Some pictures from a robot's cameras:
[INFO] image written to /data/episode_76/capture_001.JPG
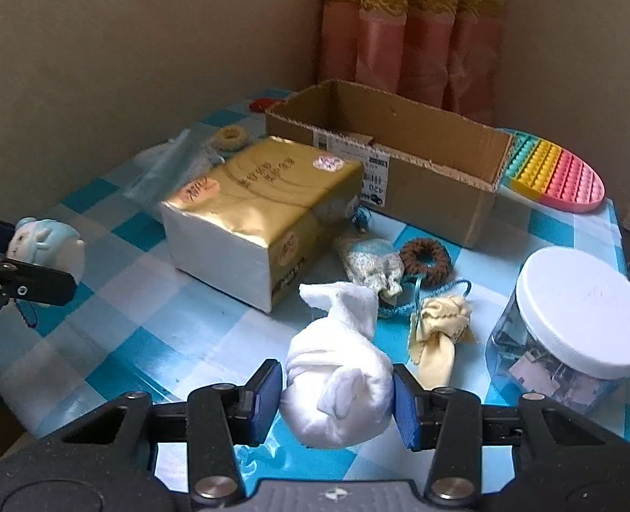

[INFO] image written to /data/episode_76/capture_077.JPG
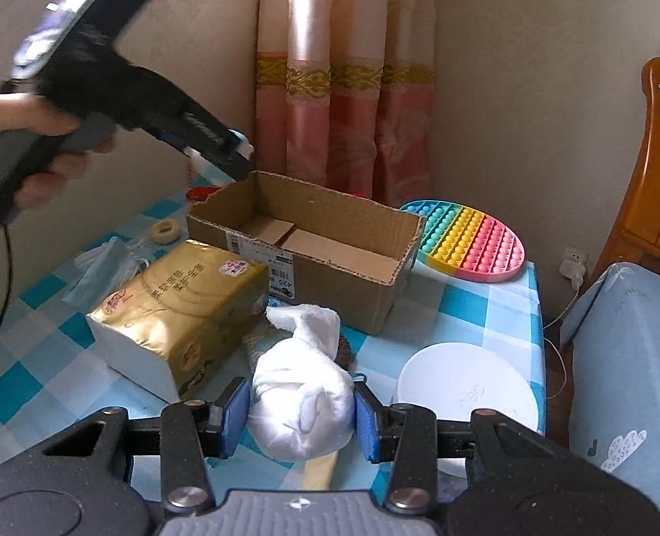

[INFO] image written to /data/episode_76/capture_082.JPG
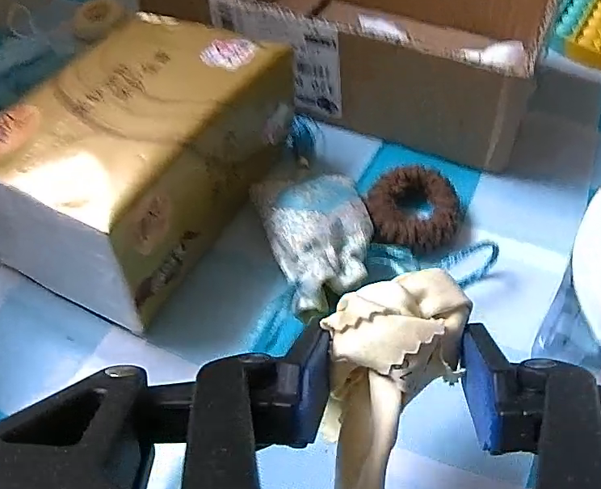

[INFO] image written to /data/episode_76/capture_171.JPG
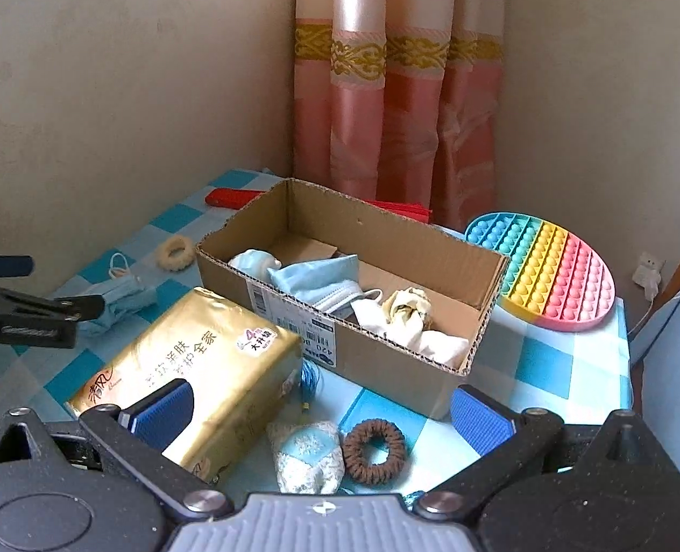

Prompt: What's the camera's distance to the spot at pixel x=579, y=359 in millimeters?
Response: 331mm

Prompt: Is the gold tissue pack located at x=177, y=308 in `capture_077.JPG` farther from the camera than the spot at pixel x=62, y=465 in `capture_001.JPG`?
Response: Yes

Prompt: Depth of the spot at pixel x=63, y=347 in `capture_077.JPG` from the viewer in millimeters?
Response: 293mm

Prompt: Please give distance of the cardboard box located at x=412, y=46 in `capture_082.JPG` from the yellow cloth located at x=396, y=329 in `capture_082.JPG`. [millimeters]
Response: 171mm

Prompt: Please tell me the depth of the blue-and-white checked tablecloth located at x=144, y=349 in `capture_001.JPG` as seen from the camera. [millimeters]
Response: 243mm

